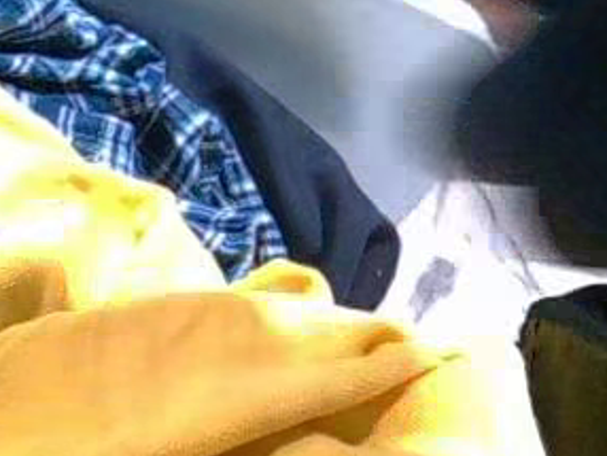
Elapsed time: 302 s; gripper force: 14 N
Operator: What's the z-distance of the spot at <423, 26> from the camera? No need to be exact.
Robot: 36 cm.
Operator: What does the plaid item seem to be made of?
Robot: It seems to be made of soft woven fabric.
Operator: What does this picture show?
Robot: It is a blurry close-up of a few pieces of clothing or cloth lying together on a pale, brightly lit surface, with dark shapes at the right edge.
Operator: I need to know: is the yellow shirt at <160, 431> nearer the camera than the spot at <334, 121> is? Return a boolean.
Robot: True
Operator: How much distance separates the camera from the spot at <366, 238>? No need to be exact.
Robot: 30 cm.
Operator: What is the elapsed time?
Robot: 302 s
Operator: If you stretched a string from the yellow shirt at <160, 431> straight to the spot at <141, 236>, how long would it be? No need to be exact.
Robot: 9 cm.
